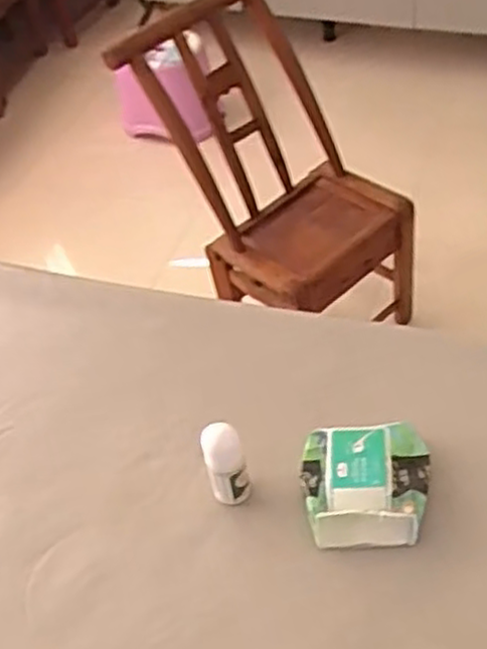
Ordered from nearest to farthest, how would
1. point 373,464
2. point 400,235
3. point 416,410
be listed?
1. point 373,464
2. point 416,410
3. point 400,235

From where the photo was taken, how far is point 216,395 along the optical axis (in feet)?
2.960

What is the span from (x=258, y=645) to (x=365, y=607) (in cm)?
11.0

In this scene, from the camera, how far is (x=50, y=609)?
0.736m

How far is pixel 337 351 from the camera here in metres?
0.960

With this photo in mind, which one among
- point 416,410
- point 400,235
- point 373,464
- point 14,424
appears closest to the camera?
point 373,464

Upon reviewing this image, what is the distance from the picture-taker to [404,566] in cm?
71.2

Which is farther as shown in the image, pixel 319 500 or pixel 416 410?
pixel 416 410

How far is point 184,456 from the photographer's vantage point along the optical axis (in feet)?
2.779

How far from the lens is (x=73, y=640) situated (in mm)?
705

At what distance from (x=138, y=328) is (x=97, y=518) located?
0.288 meters

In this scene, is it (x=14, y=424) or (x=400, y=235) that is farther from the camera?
(x=400, y=235)

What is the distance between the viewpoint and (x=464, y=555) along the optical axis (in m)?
0.706

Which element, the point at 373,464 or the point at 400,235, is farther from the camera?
the point at 400,235

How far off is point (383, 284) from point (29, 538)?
56.12 inches

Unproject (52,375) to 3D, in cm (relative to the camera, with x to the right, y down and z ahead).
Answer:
(-23.2, 7.2, 99.1)

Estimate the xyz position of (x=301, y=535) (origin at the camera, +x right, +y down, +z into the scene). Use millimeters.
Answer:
(59, 218, 752)

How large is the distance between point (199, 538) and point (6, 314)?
47.2 centimetres

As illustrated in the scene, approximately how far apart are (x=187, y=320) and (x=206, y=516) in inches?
11.75

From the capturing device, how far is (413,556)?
71.8cm

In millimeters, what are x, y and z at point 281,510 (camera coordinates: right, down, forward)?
(40, 198, 781)

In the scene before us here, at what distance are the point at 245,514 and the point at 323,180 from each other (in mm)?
1313

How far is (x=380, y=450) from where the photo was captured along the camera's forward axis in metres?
0.735
